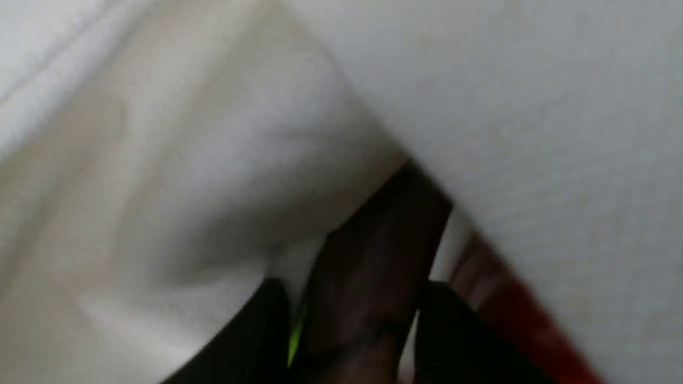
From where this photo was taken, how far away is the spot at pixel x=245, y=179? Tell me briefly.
Looks like 11 cm.
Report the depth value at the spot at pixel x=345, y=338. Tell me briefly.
Close to 11 cm.
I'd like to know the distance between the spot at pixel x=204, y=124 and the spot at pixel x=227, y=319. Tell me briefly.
Looks like 5 cm.
